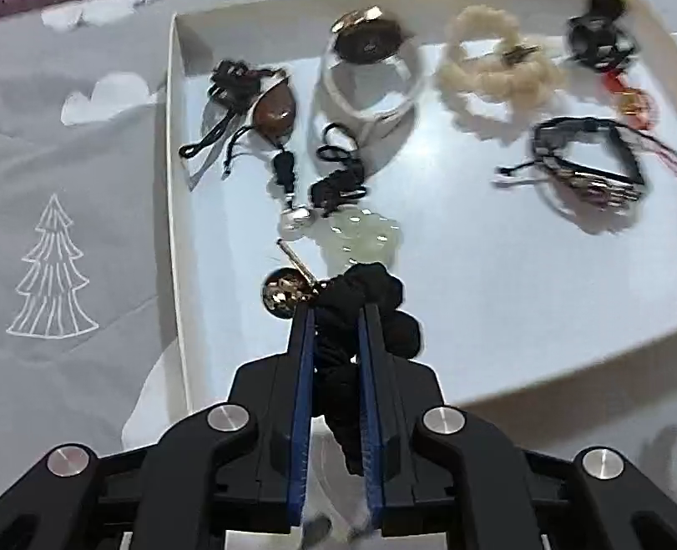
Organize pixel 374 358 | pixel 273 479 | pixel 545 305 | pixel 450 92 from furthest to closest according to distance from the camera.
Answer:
pixel 450 92 → pixel 545 305 → pixel 374 358 → pixel 273 479

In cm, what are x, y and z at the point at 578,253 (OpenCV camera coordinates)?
(12.2, -0.8, 24.4)

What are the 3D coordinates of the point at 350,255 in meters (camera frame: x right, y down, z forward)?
(0.005, -0.009, 0.237)

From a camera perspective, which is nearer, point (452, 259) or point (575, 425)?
point (575, 425)

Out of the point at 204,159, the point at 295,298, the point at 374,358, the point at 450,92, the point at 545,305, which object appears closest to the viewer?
the point at 374,358

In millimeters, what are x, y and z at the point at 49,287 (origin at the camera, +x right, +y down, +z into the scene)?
(-145, 11, 232)

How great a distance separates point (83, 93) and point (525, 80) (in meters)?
0.265

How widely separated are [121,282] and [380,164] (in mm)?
143

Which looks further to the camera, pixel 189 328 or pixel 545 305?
pixel 545 305

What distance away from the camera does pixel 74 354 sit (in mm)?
220

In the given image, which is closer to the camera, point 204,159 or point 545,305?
point 545,305

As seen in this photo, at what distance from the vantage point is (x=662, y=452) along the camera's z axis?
8.06 inches

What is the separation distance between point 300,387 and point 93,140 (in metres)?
0.239

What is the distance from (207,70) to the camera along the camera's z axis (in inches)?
11.30

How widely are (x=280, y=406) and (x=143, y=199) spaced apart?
20.0cm

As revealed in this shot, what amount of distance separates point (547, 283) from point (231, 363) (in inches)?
6.00

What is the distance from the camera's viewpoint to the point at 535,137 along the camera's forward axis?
264 mm

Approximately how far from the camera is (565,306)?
0.768ft

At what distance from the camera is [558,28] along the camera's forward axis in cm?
30.6

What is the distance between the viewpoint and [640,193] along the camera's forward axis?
0.247 m

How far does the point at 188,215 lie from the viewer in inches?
9.50

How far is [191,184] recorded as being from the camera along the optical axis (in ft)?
0.837

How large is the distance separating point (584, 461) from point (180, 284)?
0.567 ft
